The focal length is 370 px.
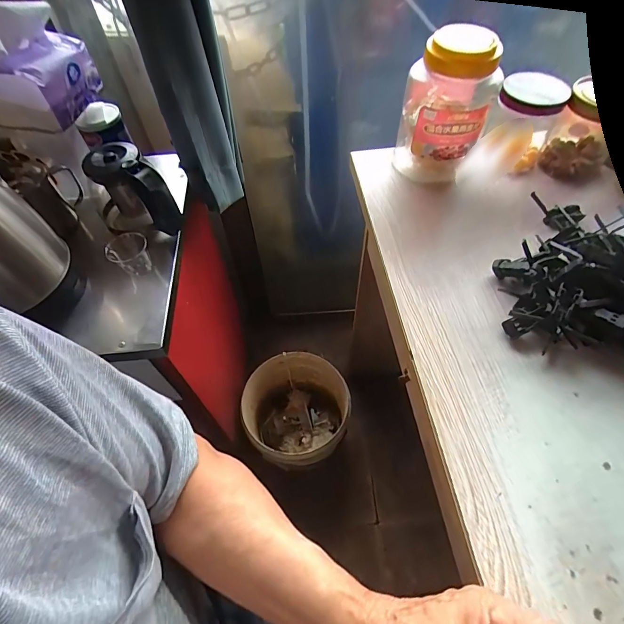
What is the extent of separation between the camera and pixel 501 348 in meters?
0.397

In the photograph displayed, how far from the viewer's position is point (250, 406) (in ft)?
3.144

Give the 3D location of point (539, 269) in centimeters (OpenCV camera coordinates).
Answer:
(25.9, -4.8, 42.7)

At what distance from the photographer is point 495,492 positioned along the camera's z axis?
1.049 feet

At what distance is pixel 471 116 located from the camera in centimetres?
47.2

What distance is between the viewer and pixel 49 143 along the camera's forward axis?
1.602 ft

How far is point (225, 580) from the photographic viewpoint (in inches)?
12.01

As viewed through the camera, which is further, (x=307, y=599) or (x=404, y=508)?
(x=404, y=508)

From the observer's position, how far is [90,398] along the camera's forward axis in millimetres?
244

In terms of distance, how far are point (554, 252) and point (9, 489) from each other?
0.527m

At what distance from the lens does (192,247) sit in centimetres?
73.3

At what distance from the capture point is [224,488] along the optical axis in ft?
1.048

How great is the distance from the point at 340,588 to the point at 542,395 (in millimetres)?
259

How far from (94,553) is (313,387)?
2.909 feet

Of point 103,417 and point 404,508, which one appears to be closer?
point 103,417

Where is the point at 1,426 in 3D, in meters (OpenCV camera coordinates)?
(-0.151, 0.055, 0.182)

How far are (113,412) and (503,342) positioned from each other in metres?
0.373

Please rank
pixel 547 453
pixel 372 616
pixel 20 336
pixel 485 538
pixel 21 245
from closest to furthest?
pixel 20 336 → pixel 372 616 → pixel 485 538 → pixel 547 453 → pixel 21 245

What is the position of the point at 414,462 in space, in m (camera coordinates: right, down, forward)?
(0.273, 0.400, 0.996)

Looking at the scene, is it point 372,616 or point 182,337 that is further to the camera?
point 182,337

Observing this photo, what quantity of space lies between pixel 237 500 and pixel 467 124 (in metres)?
0.503

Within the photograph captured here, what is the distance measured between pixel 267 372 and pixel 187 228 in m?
0.477

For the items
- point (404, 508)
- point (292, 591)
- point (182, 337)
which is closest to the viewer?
point (292, 591)
